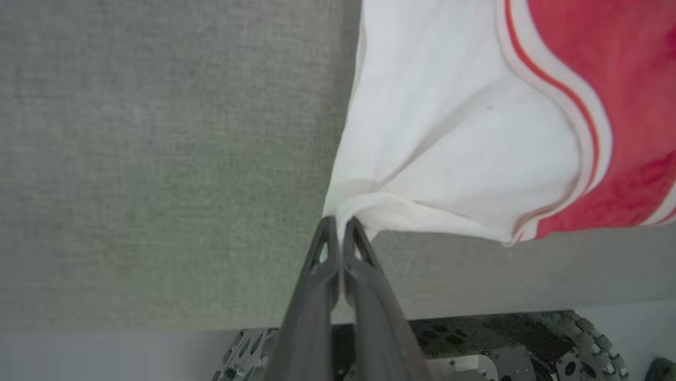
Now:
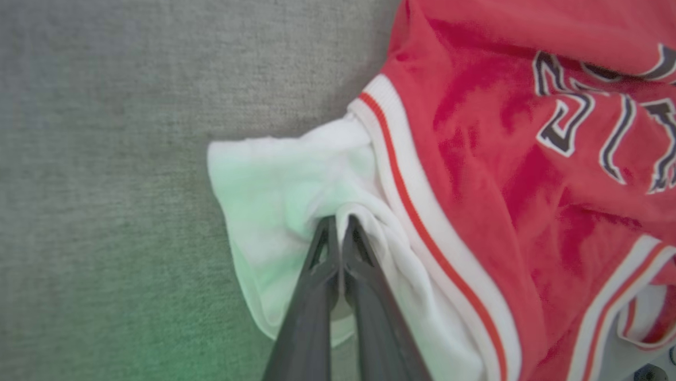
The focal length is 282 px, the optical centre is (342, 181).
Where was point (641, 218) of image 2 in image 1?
out of view
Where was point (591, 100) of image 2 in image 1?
out of view
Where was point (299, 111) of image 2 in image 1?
out of view
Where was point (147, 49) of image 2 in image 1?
out of view
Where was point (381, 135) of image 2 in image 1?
out of view
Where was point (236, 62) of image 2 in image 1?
out of view
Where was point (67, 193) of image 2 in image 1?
out of view
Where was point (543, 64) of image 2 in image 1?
out of view
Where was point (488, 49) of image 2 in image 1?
out of view
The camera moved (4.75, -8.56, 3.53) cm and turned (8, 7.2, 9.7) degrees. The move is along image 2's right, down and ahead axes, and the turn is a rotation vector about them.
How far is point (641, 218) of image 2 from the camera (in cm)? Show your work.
Match in image 1: out of view, so can't triangulate
Depth ≈ 13.2 cm
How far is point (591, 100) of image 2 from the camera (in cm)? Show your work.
Match in image 1: out of view, so can't triangulate
Depth ≈ 12.8 cm
